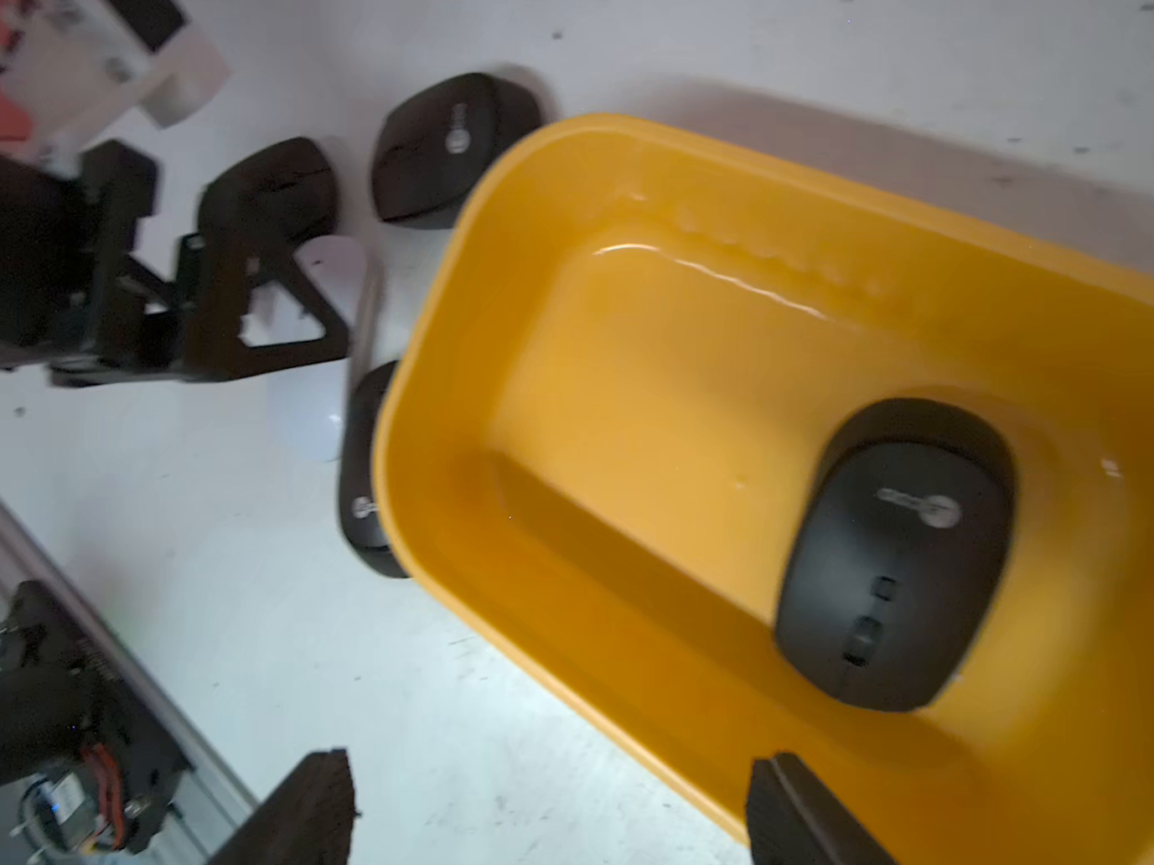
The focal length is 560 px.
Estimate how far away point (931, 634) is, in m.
0.174
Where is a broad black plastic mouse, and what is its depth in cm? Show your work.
Position in the image: (898, 556)
Endpoints: (852, 704), (945, 404)
Size in the image = sqrt((945 - 852)^2 + (704 - 404)^2) = 314 px
Real size: about 9.7 cm
Depth = focal length * real size / size in the image = 560 * 9.7 / 314 = 17.3 cm
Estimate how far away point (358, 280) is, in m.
0.297
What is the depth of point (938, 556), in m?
0.171
